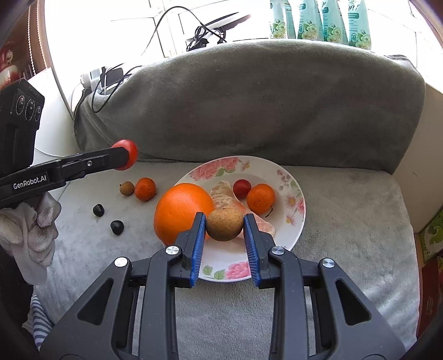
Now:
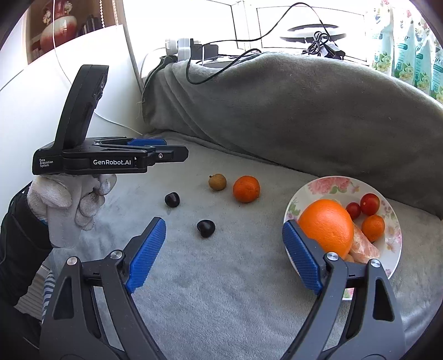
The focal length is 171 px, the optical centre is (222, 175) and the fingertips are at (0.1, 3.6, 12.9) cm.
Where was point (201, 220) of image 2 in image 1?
[112, 221]
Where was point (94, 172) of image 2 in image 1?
[19, 197]
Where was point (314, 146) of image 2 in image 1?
[197, 136]
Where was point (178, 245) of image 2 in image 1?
[102, 245]
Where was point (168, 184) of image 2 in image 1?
[98, 198]
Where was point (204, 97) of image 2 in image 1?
[109, 120]
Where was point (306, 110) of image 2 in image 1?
[174, 107]
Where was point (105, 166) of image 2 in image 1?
[24, 189]
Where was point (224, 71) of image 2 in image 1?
[111, 96]
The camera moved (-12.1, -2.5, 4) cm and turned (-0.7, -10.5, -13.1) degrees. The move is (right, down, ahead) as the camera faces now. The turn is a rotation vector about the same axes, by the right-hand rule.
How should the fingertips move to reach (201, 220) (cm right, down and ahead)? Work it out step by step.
Same point in image 1: (112, 221)
Lens distortion: too large to triangulate
Depth by eye ≈ 22.3 cm
Right of the camera ≈ -2.8 cm
Down from the camera ≈ 6.2 cm
Offset = (right, down, depth) - fingertips = (-2.8, 6.2, 22.3) - (0.1, 3.6, 12.9) = (-2.9, 2.6, 9.4) cm
Between the fingers? no
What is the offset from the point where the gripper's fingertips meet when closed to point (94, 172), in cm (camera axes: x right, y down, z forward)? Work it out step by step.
Same point in image 1: (19, 197)
Lens distortion: too large to triangulate
Depth by eye ≈ 11.1 cm
Right of the camera ≈ -10.5 cm
Down from the camera ≈ -0.2 cm
Offset = (right, down, depth) - fingertips = (-10.5, -0.2, 11.1) - (0.1, 3.6, 12.9) = (-10.6, -3.8, -1.8) cm
Between the fingers? no
